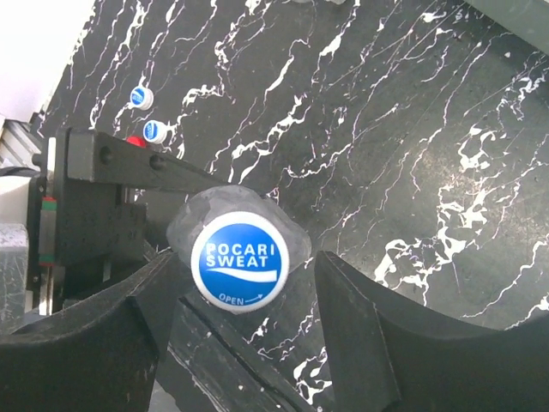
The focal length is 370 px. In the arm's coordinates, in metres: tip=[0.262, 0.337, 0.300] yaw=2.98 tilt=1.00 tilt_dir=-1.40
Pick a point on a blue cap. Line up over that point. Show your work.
Blue cap: pixel (239, 255)
Where the gripper would land: (247, 257)
Error right in the image ~ 0.016 m (measured in the arm's xy plane; from this camera angle, the point appears left of the landing spot)
Error up in the image ~ 0.004 m
Image right, in the arm's axes = (cos(yaw), sin(yaw)) = (cos(2.98), sin(2.98)) = (-0.987, 0.161)
Image up, in the arm's axes = (-sin(yaw), cos(yaw)) = (-0.161, -0.987)
Move = error right * image right + error up * image up = 0.016 * (-0.987, 0.161) + 0.004 * (-0.161, -0.987) = (-0.016, -0.001) m
Goal = tip + move = (0.262, 0.337) + (-0.016, -0.001) = (0.246, 0.336) m
Length of the move = sqrt((-0.016)**2 + (-0.001)**2) = 0.016 m
Lined up before moving (within 0.02 m)? 0.016 < 0.02, so yes
